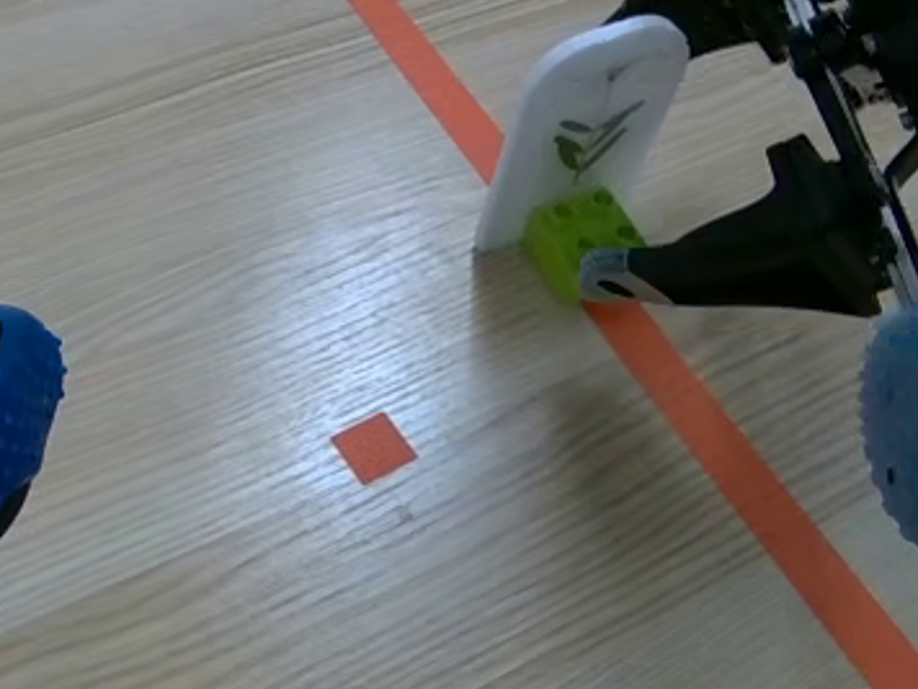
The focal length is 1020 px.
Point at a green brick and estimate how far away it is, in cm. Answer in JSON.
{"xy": [586, 241], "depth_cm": 34.8}
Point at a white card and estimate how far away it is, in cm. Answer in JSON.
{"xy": [594, 132], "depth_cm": 32.8}
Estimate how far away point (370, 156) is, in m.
0.39
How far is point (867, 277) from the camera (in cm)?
26.9
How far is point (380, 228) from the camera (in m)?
0.37
